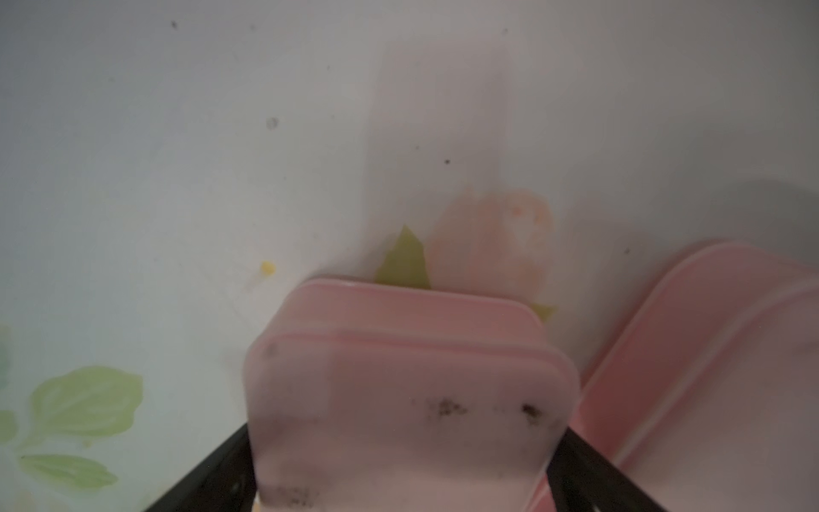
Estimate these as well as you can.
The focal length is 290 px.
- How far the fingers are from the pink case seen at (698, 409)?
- Approximately 0.079 m
